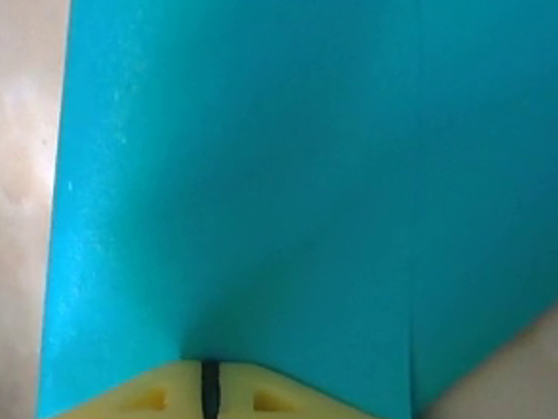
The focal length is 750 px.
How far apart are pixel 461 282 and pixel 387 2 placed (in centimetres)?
2.7

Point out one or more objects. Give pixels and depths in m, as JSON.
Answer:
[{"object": "paper", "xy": [248, 37], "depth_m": 0.078}]

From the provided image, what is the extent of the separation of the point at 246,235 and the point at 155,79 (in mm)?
21

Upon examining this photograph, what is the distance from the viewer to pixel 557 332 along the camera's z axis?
0.068 m

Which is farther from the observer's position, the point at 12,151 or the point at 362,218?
the point at 12,151

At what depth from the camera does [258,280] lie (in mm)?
88

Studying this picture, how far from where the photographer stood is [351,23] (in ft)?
0.232

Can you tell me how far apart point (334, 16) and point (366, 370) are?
0.122 feet

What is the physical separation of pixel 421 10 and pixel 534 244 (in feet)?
0.073

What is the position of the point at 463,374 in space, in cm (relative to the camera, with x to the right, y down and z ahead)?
(1.7, 1.5, 7.5)

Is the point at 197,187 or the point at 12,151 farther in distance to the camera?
the point at 12,151

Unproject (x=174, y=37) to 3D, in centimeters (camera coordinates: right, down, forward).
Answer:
(-1.2, -2.0, 8.4)

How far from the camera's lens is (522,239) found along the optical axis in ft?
0.221

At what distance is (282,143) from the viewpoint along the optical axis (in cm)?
8.0

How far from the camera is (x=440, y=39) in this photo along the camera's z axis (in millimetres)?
66

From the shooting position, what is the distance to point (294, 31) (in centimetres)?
7.5

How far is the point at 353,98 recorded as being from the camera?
73mm

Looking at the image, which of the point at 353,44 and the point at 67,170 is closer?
the point at 353,44
